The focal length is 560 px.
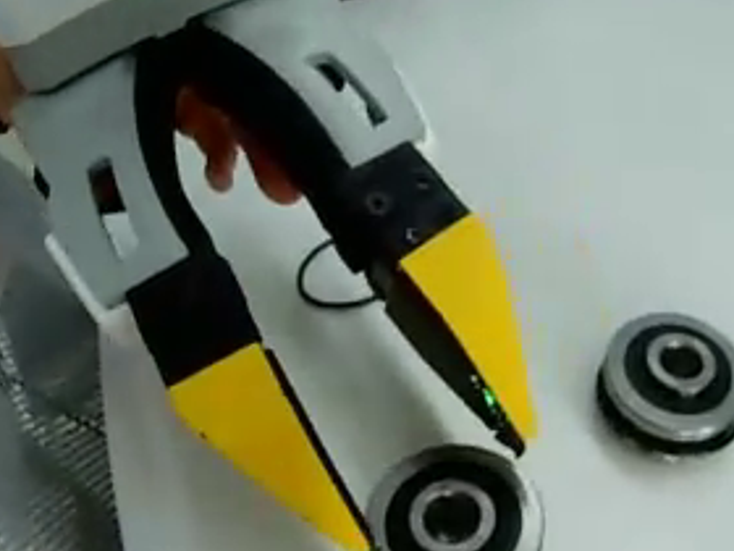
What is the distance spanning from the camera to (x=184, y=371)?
0.343 ft

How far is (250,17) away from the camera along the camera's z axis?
0.121 metres

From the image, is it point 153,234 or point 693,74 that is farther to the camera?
point 693,74

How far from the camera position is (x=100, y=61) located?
11.2cm

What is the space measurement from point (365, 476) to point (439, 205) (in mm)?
79

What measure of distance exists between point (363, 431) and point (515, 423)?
0.207ft

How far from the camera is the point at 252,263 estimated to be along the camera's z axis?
22.9cm

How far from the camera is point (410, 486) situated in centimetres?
12.2

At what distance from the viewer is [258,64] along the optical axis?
0.393 feet

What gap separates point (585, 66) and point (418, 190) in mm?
275

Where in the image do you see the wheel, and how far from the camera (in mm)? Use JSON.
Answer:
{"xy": [457, 523], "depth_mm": 113}

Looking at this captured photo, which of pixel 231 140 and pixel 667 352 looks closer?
pixel 667 352

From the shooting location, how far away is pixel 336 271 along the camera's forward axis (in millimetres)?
213

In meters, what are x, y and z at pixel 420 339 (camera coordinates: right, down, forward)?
(0.012, 0.014, 0.119)

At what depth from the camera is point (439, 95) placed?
316 millimetres

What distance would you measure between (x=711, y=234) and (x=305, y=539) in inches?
7.33

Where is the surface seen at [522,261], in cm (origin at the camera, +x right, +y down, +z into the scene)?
(5.7, -0.6, 19.8)

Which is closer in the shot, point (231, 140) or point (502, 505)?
point (502, 505)
